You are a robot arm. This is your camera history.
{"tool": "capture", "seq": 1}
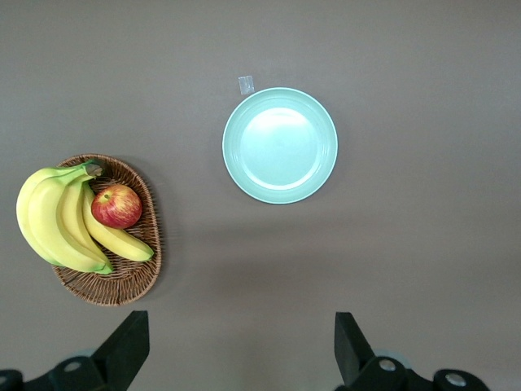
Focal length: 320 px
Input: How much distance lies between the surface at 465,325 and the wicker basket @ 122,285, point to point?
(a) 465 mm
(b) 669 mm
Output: b
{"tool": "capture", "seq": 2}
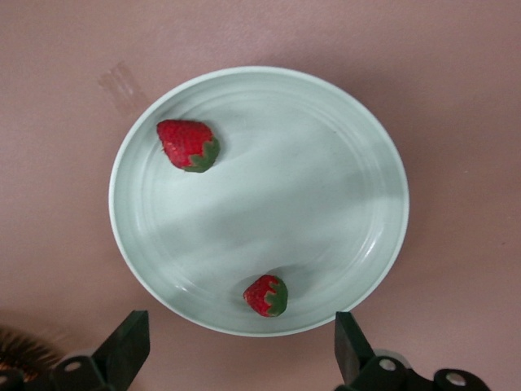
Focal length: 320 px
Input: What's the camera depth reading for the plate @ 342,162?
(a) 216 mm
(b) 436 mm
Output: a
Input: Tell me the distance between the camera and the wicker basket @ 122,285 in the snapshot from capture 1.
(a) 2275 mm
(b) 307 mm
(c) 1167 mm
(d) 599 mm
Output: d
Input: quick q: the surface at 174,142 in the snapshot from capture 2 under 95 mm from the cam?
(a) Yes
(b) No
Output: b
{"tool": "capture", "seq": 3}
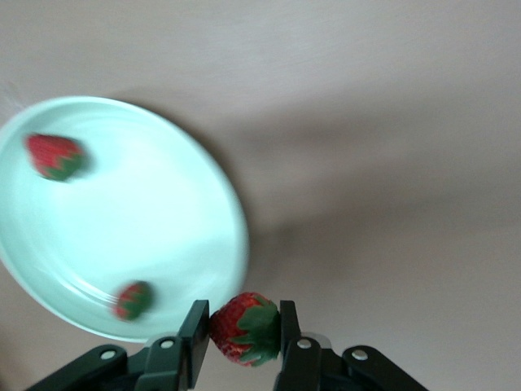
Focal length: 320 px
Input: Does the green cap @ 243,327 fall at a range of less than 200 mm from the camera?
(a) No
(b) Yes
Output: b
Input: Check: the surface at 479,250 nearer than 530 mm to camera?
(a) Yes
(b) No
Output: a
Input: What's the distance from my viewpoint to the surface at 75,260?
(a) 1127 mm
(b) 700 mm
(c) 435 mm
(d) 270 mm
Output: d
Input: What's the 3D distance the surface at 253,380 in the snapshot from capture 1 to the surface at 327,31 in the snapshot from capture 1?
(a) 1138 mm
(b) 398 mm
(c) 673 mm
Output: c
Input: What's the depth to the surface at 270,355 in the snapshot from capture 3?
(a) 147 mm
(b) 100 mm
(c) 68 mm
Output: a
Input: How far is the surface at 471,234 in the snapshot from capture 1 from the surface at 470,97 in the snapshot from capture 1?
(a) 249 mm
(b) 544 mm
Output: a
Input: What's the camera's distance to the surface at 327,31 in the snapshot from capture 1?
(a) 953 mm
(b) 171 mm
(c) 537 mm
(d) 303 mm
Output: c
